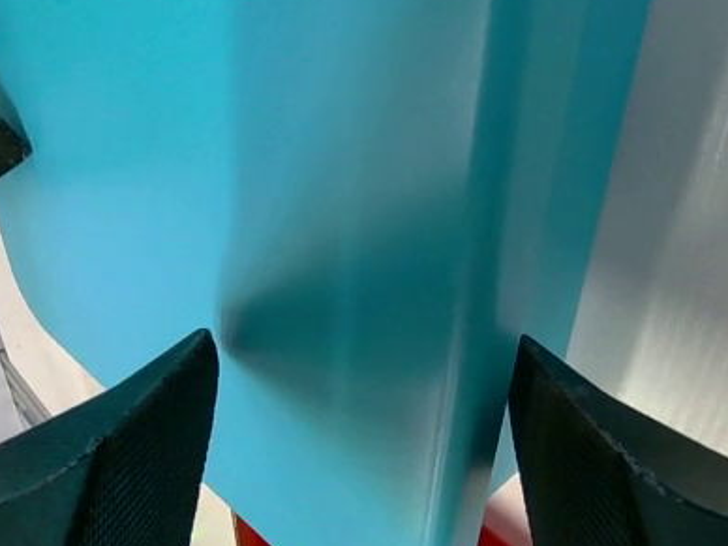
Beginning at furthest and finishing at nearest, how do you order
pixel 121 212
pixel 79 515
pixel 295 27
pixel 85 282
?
pixel 85 282, pixel 121 212, pixel 295 27, pixel 79 515

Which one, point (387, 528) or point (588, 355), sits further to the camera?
point (588, 355)

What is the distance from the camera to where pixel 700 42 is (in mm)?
121

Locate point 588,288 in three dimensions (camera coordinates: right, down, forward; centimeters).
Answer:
(4.9, 0.3, 16.0)

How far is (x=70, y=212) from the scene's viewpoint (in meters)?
0.184

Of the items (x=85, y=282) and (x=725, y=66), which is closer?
(x=725, y=66)

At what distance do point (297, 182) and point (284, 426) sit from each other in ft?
0.180

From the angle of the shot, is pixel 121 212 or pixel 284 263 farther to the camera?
pixel 121 212

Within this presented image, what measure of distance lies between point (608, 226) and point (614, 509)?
3.18 inches

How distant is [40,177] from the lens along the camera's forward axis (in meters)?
0.190

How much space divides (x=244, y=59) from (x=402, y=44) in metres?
0.032

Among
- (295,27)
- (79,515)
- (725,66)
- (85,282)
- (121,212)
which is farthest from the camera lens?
(85,282)

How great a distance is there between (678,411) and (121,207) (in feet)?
0.418

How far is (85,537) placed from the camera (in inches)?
3.14

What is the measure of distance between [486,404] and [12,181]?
15.9 centimetres

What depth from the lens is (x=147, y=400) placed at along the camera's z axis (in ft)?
0.337

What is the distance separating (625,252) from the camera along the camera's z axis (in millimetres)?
150

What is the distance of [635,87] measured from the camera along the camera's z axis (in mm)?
134

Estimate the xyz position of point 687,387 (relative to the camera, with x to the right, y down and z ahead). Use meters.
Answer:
(0.067, 0.024, 0.151)

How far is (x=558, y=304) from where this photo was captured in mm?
142

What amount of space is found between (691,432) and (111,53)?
14.0cm

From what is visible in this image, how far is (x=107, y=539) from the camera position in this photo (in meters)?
0.086

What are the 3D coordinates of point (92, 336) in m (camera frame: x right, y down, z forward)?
(-0.076, 0.018, 0.208)
